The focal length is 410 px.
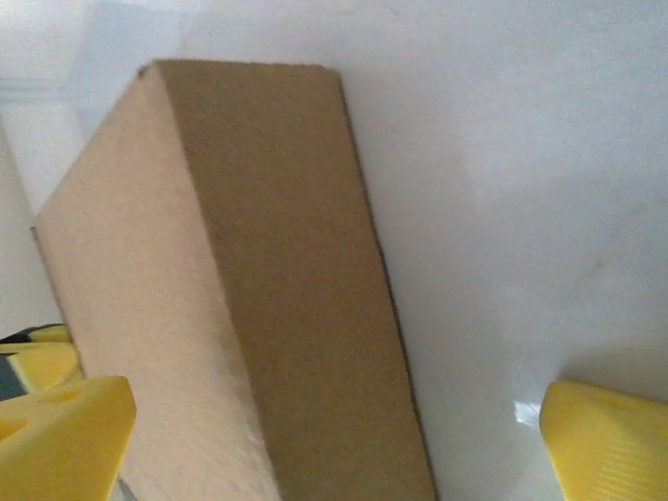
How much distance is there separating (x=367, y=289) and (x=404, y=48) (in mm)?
60

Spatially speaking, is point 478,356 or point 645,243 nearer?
point 645,243

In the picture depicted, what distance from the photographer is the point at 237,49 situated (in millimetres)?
142

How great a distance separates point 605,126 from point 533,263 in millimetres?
30

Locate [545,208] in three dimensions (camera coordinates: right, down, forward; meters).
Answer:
(0.043, -0.009, 0.082)

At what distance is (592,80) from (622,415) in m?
0.06

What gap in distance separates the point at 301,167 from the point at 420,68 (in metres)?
0.04

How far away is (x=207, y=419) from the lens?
0.12 meters

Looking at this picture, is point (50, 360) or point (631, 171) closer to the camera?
point (631, 171)

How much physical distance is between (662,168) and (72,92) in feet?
1.18

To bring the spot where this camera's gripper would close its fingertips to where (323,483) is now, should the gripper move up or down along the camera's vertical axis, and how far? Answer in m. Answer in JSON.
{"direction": "down", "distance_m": 0.023}

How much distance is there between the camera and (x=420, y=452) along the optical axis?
0.12 meters

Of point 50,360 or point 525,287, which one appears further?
point 50,360

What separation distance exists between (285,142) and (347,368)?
58 millimetres

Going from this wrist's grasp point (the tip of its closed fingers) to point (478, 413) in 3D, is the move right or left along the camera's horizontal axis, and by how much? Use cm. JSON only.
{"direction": "right", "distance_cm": 3.8}

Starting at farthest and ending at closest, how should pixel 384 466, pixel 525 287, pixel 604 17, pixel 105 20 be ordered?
pixel 105 20 → pixel 384 466 → pixel 525 287 → pixel 604 17

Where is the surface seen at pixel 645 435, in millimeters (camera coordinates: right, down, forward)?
(51, 30, 66)

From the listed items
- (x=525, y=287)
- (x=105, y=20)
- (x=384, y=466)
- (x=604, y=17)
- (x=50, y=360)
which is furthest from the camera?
(x=50, y=360)

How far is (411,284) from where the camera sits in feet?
0.37

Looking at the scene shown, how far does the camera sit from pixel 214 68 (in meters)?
0.09

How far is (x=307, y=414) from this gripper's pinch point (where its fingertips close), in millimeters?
9

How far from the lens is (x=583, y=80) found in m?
0.07

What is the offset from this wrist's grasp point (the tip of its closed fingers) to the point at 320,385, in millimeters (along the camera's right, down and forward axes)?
(-4, -1, 5)

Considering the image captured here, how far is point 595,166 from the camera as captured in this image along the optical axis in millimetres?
74

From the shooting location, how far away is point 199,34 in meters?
0.16

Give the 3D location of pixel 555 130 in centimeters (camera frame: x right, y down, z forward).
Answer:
(4.2, -2.3, 7.7)

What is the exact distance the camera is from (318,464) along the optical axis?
0.10 meters
